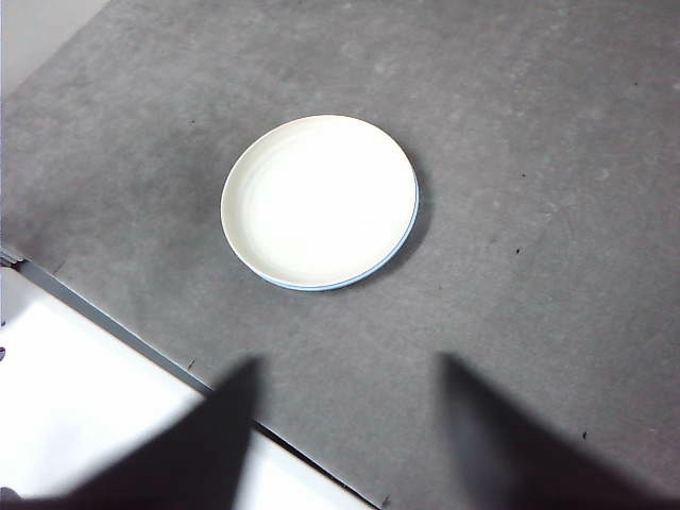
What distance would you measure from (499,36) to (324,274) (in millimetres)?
368

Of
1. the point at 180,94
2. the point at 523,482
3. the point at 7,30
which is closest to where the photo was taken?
the point at 523,482

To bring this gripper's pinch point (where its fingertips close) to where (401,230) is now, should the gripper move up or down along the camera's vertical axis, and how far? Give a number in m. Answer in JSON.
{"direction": "up", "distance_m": 0.053}

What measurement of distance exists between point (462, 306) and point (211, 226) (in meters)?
0.287

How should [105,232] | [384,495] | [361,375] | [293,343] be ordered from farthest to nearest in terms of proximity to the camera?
[105,232] → [293,343] → [361,375] → [384,495]

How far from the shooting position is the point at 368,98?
579 millimetres

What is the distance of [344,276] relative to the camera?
1.493 ft

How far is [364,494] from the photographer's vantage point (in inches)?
15.04

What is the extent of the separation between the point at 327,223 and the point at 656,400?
0.321m

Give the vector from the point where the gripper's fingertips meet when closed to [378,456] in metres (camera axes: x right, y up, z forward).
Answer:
(0.024, -0.136, 0.269)

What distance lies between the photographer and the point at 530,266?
0.440 m

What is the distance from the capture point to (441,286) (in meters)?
0.448

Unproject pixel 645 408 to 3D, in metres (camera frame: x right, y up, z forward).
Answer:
(0.229, -0.119, 0.370)

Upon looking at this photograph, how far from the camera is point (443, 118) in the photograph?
1.770 feet

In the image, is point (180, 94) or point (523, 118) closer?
point (523, 118)

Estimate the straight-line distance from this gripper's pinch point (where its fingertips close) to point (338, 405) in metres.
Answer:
0.312

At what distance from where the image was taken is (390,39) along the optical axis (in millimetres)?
616

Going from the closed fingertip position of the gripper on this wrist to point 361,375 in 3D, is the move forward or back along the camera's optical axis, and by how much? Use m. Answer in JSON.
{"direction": "forward", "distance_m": 0.302}

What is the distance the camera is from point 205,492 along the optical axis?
0.087 meters

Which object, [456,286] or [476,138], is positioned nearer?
[456,286]

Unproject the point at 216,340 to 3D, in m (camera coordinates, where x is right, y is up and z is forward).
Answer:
(-0.130, -0.085, 0.470)

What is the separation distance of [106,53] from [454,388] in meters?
0.799

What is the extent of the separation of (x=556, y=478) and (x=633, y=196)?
0.459 metres

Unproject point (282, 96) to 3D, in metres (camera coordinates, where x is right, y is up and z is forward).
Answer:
(-0.084, 0.200, 0.608)

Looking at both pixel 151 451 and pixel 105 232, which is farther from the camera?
pixel 105 232

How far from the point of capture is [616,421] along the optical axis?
14.57 inches

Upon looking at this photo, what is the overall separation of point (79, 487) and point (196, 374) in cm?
41.1
